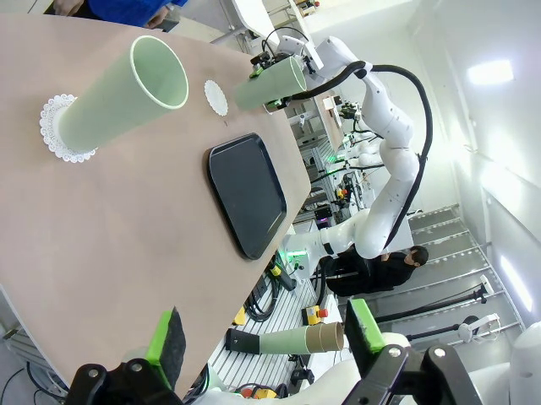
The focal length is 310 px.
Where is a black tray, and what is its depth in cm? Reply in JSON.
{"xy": [243, 179], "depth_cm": 76.4}
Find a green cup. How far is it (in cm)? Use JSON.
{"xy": [282, 80], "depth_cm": 64.2}
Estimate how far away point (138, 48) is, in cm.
27.2
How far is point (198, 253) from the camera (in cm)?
51.7
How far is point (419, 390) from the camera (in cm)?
8.5
